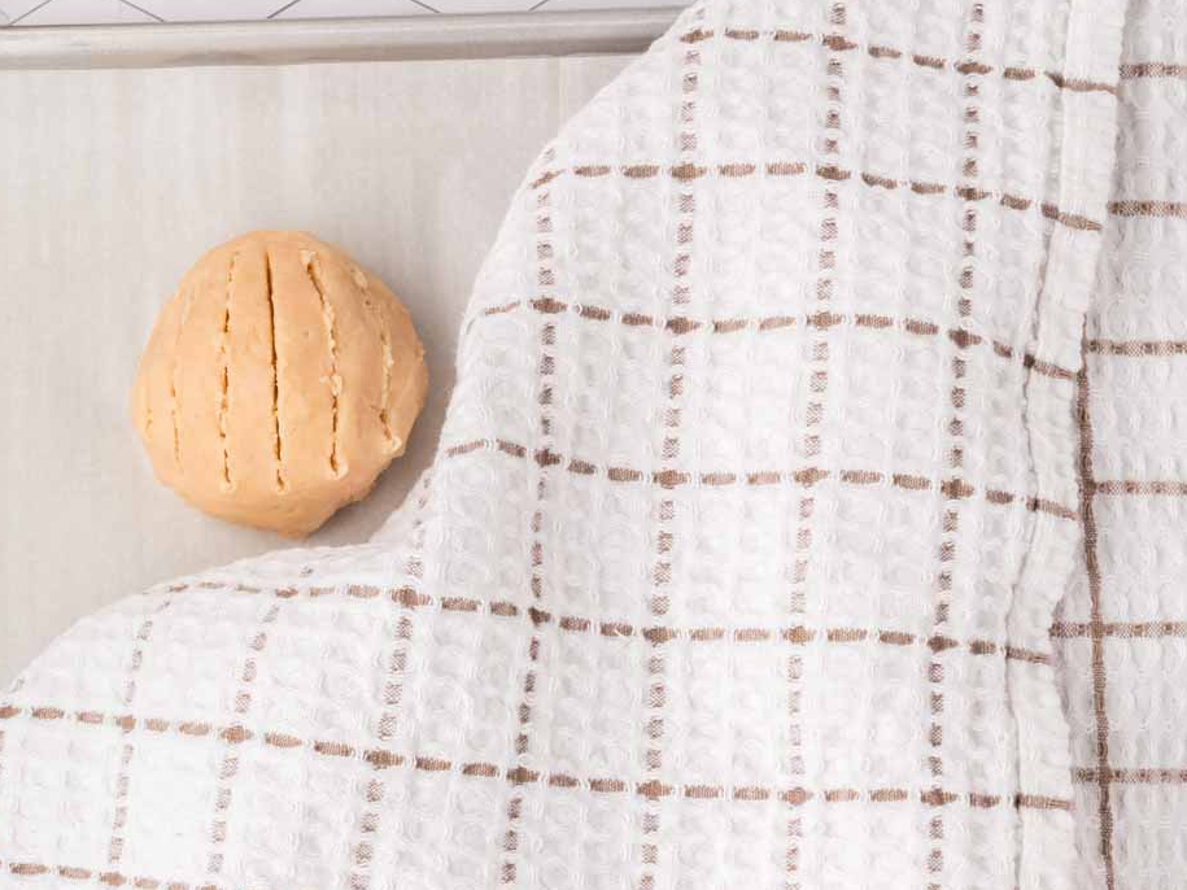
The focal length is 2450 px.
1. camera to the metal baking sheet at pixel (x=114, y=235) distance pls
0.642 m or so.
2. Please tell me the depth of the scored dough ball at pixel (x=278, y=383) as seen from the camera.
Depth: 0.596 m.
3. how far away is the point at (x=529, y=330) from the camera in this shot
Looks like 0.561 m.
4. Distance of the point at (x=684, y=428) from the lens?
Roughly 0.566 m from the viewpoint.
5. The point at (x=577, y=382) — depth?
I'd say 0.563 m.
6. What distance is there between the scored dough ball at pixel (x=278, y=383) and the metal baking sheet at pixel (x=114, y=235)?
Somewhere around 0.078 m.
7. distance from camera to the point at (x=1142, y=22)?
Approximately 0.589 m.
